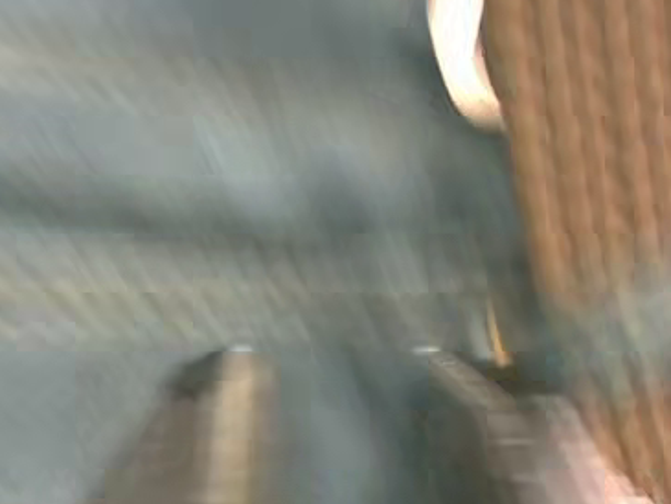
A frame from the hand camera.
- What depth does the camera see the surface at column 471, row 252 at? Use cm.
- 12.3 cm
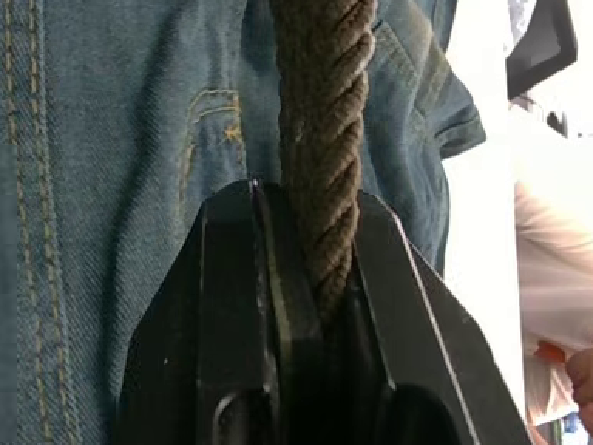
- What depth does the camera see the surface at column 93, row 363 at? Use cm.
- 13.4 cm
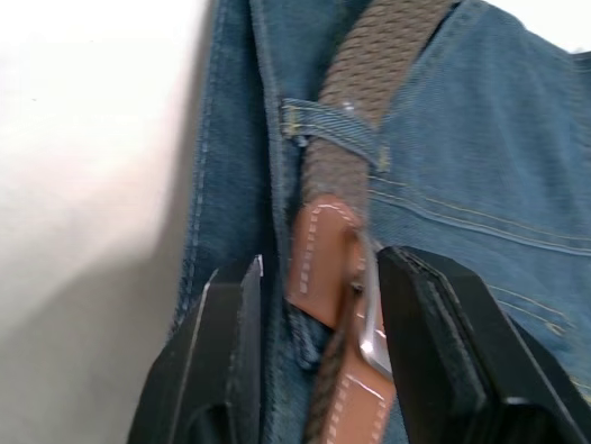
- What depth does the camera see the surface at column 212, row 84 at? Use cm.
- 13.3 cm
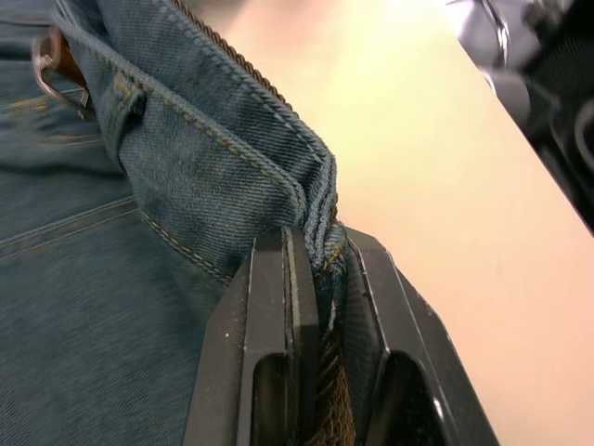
- What depth does the camera see the surface at column 159, row 392 at? Use cm.
- 12.1 cm
